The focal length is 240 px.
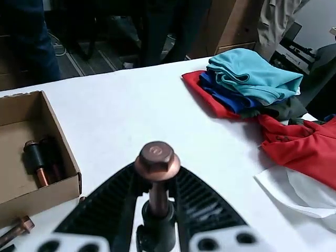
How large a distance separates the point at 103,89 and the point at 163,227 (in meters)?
0.385

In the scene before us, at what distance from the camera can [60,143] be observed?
1.036ft

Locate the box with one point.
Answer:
(58, 132)

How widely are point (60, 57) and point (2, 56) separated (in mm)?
661

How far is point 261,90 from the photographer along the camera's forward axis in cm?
43.7

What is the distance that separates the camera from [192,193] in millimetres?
103

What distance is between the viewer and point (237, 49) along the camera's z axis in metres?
0.556

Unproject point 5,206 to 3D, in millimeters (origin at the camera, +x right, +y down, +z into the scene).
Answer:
(-169, 84, 246)

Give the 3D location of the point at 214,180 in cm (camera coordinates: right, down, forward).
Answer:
(7.4, 8.6, 37.6)

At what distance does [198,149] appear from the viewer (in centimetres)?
41.7

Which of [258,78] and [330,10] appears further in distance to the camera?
[330,10]

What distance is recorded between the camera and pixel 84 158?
352 millimetres

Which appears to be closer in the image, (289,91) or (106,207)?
(106,207)

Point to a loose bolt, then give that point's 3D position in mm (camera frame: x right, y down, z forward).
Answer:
[16, 228], at (-168, 113, 261)

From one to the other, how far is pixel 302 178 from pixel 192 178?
1.099 feet

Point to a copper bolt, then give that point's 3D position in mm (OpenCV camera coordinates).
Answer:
[156,161], at (-5, 17, 114)

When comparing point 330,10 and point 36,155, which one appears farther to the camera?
point 330,10

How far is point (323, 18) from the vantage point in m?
1.982

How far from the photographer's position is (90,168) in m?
0.343

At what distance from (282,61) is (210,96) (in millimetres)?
2281
